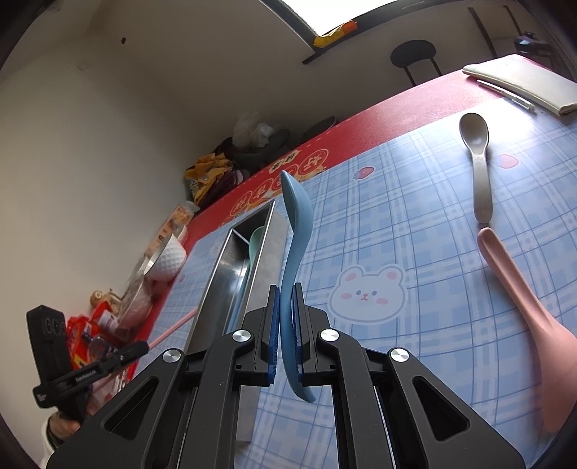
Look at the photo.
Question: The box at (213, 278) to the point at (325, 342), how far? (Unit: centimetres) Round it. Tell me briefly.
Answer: Around 23 cm, point to point.

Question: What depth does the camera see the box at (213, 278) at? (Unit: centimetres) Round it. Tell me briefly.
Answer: The depth is 27 cm.

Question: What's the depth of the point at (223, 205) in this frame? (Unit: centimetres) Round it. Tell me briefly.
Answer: Roughly 67 cm.

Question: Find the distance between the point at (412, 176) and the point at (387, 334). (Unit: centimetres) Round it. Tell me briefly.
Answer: Around 16 cm, point to point.

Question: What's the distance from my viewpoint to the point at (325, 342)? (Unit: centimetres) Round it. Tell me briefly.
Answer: About 7 cm from the camera.

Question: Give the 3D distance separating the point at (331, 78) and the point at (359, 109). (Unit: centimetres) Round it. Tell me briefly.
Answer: Straight line: 22 cm.

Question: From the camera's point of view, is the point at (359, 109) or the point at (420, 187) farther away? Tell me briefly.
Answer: That's the point at (359, 109).

